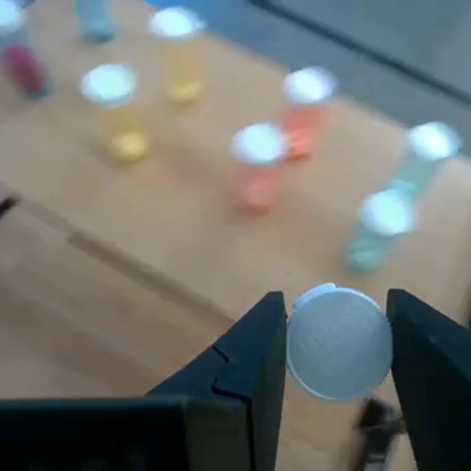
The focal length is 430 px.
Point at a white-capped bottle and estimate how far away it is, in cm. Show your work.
Location: (335, 342)
Edges: (339, 285), (339, 401)
Size in pixels = 401 − 285 = 116 px
Physical size ≈ 2.7 cm
Depth = focal length × physical size / size in pixels = 430 × 2.7 / 116 = 10.0 cm
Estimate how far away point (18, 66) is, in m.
0.275
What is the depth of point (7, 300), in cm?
37.8
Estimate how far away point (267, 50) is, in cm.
171.7
